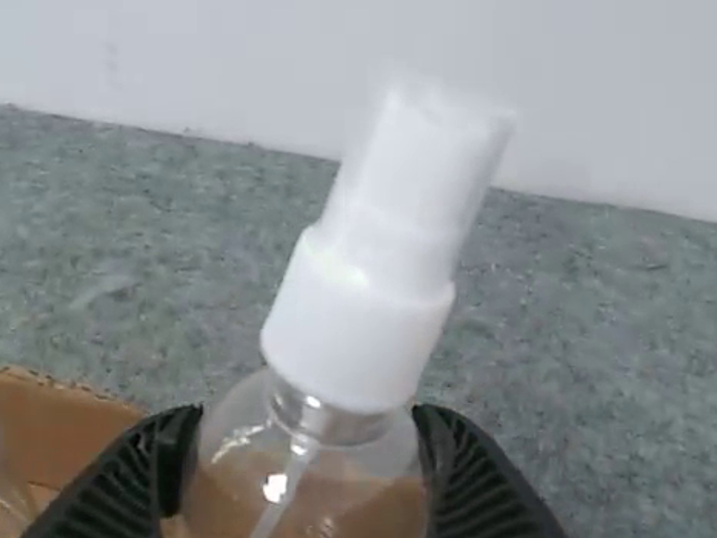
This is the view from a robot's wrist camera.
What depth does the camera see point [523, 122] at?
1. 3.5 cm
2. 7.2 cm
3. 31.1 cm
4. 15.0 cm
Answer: 3
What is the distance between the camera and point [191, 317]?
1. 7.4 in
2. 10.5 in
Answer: 2
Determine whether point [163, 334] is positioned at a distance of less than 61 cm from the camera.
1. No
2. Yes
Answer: 2
